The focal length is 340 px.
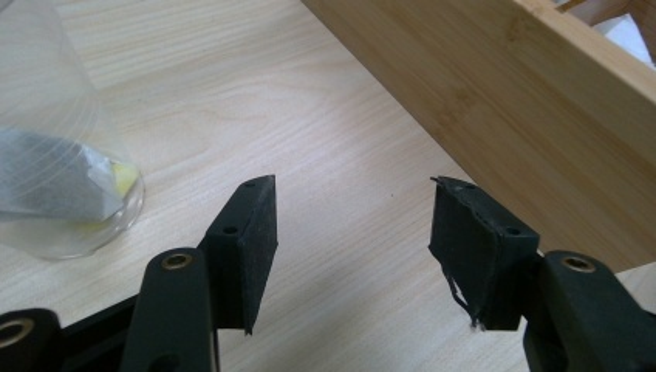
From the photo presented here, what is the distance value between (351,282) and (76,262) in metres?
0.107

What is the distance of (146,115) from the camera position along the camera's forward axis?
16.5 cm

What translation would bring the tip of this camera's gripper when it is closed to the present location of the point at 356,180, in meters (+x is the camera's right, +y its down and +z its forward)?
(0.004, -0.010, 0.045)

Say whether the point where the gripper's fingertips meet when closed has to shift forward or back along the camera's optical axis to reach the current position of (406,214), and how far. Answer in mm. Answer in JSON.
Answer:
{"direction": "forward", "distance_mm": 38}

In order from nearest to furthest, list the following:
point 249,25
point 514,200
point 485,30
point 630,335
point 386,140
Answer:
point 630,335 < point 485,30 < point 514,200 < point 386,140 < point 249,25

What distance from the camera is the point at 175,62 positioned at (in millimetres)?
184

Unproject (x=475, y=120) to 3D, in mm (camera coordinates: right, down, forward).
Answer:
(65, -29, 147)

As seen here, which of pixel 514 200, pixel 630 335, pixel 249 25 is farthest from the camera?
pixel 249 25

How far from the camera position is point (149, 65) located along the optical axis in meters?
0.181

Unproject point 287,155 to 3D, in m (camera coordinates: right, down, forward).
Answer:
(-0.020, -0.015, 0.161)

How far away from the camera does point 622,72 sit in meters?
0.098

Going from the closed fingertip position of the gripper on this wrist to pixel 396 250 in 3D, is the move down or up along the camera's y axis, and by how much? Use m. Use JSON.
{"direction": "down", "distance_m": 0.020}

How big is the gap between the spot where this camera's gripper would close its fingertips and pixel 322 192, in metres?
0.042

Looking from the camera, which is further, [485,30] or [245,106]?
[245,106]

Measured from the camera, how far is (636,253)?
11.6 cm

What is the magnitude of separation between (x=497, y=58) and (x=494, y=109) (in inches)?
0.81

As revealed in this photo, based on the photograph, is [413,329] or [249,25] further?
[249,25]

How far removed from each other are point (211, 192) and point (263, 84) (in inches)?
2.75

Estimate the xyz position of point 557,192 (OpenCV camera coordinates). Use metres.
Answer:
(0.089, 0.003, 0.130)

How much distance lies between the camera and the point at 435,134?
0.562 ft

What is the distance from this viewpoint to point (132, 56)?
0.602 ft

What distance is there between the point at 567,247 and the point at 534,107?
61 millimetres

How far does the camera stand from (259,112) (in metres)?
0.173

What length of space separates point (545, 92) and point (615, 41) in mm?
45

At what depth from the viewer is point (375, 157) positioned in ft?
0.544

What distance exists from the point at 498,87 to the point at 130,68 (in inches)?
7.13
